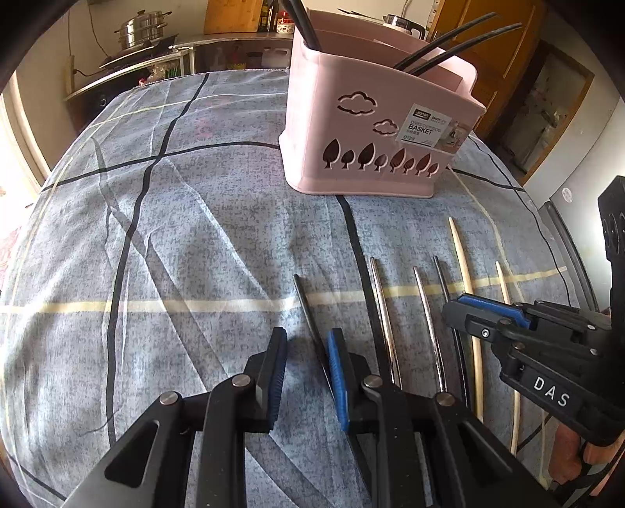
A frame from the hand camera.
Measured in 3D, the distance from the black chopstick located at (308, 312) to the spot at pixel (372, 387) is 66 mm.
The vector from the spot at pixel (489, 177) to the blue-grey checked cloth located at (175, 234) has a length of 400 mm.
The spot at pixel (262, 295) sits 135 mm from the camera.
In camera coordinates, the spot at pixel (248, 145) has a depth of 198 mm.
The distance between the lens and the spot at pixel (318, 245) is 158 mm.
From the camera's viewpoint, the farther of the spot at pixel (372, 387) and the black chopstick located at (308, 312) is the black chopstick located at (308, 312).
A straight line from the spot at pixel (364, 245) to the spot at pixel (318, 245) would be 32 mm long.
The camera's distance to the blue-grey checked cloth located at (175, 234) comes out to 143 mm.
